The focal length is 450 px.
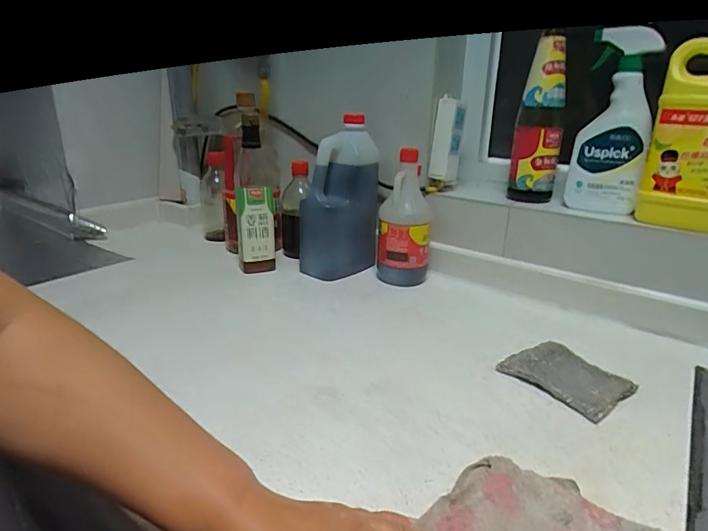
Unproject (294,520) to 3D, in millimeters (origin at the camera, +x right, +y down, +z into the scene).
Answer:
(-35, 151, 270)

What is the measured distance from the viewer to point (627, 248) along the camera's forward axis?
0.662 meters

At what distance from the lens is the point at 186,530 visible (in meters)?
0.262

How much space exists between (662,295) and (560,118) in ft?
0.954

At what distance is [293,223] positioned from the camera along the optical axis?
3.069 feet

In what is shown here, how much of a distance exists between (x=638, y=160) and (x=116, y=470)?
71.3 cm

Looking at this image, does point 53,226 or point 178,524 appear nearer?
point 178,524

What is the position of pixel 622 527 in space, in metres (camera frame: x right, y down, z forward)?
(0.184, 0.179, 0.311)

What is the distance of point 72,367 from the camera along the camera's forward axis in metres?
0.280

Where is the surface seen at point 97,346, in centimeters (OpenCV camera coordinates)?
(-17.0, 5.4, 30.2)

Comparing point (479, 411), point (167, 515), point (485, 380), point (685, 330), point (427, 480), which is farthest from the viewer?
point (685, 330)

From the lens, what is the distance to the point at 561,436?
0.412 metres

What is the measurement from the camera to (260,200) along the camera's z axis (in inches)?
29.42

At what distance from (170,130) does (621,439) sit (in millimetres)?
949

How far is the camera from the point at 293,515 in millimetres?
273

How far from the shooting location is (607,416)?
43.7 centimetres

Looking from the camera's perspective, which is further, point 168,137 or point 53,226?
point 53,226

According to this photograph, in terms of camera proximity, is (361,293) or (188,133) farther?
(188,133)

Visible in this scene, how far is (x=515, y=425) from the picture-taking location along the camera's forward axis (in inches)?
16.62

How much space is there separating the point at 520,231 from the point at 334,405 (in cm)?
41.5

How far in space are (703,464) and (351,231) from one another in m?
0.535

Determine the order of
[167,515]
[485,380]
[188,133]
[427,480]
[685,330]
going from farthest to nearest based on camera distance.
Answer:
1. [188,133]
2. [685,330]
3. [485,380]
4. [427,480]
5. [167,515]

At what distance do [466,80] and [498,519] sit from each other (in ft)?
2.064
